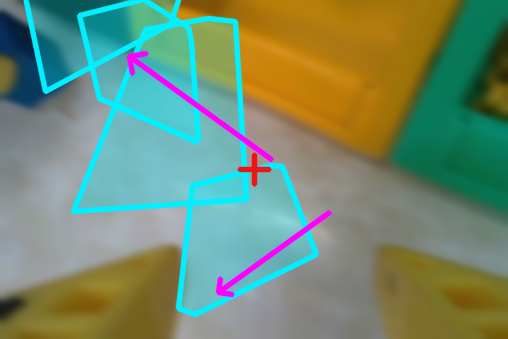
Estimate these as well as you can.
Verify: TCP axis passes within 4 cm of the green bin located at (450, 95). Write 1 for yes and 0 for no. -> 0
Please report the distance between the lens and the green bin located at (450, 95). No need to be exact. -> 10 cm
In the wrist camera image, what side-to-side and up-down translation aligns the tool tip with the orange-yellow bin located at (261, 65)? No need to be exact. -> left by 1 cm and up by 4 cm
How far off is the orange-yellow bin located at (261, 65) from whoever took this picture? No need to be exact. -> 13 cm
